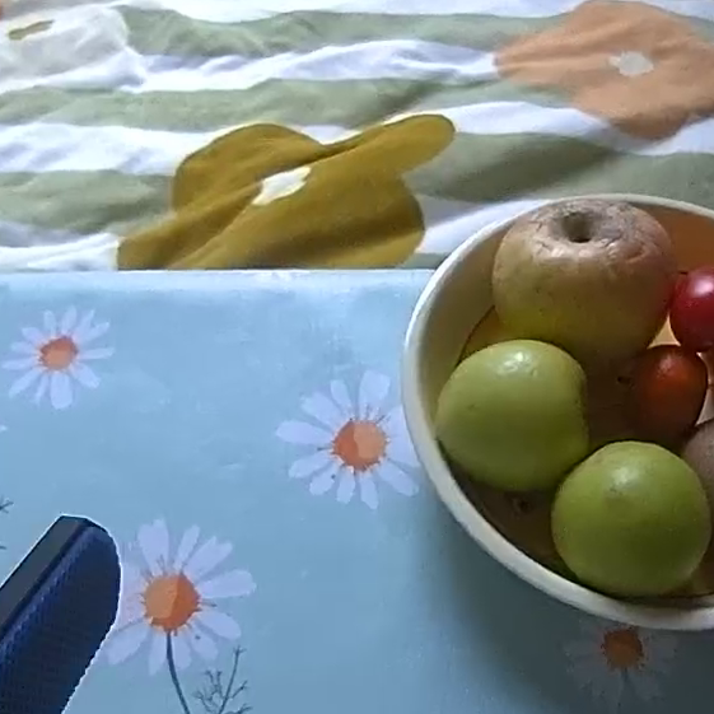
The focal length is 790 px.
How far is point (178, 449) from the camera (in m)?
0.30
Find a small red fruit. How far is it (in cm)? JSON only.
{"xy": [708, 308], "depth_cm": 27.9}
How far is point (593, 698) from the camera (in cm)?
24.1
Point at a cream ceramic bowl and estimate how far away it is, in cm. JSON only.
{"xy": [453, 302], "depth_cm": 31.9}
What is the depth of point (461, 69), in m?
0.80
